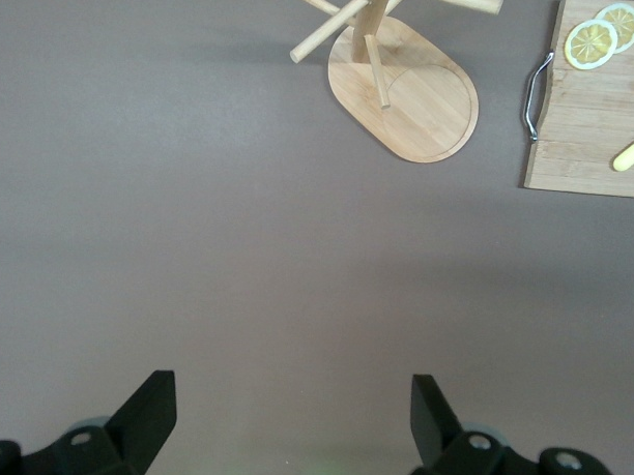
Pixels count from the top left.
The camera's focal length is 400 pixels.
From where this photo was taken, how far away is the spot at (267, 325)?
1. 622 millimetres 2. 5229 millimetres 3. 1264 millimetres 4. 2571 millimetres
1. 622 millimetres
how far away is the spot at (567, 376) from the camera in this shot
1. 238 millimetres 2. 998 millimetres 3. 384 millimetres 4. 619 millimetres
4. 619 millimetres
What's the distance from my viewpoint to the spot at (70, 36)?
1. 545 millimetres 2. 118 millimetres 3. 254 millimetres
1. 545 millimetres
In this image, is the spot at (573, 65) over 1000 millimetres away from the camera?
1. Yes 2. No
2. No
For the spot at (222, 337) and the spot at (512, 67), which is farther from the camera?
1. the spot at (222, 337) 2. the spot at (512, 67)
1. the spot at (222, 337)
